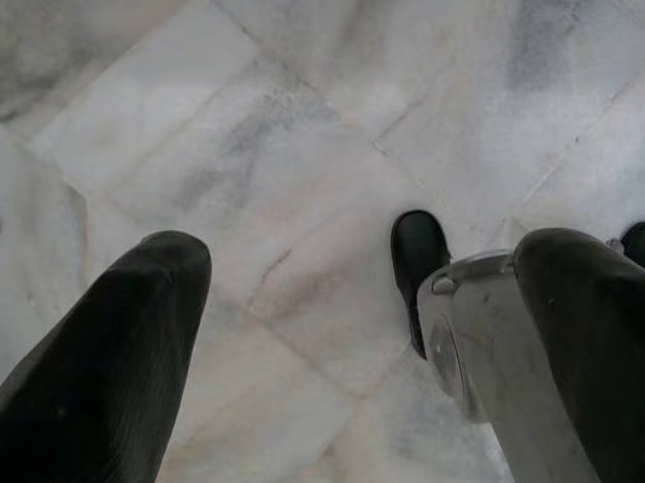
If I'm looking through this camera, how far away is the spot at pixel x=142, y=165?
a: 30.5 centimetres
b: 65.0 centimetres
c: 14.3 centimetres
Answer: b
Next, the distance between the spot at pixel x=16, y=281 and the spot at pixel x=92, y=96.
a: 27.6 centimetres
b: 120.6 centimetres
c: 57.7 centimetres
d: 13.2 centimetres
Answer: a
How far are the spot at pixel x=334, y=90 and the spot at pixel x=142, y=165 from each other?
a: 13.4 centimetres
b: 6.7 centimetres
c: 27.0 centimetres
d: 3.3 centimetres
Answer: c
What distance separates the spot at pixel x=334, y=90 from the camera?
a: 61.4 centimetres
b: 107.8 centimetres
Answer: a
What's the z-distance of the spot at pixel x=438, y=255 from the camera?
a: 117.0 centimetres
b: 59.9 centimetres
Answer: b
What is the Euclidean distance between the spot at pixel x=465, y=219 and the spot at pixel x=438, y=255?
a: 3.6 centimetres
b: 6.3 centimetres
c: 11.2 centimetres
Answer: b
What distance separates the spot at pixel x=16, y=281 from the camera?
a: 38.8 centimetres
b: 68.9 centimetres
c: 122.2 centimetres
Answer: b
